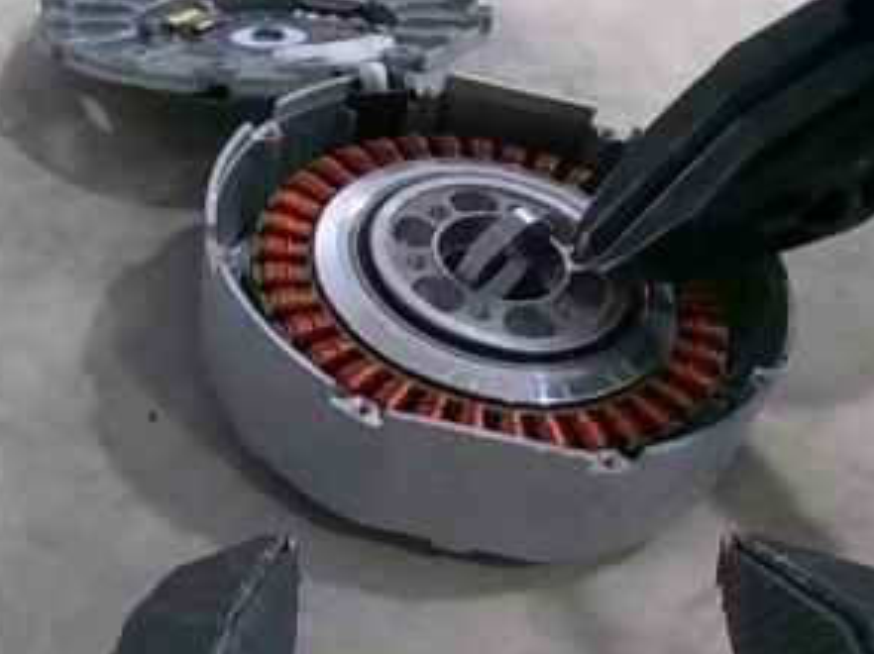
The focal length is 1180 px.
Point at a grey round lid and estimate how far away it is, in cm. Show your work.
Position in the image: (239, 25)
Edge pixels: (37, 35), (488, 16)
Size in pixels = √((488 - 37)² + (35 - 16)²) = 451 px
True size ≈ 8.9 cm
Distance = focal length × true size / size in pixels = 1180 × 8.9 / 451 = 23.3 cm
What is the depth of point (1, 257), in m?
0.20
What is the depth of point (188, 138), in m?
0.23
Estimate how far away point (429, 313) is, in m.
0.17
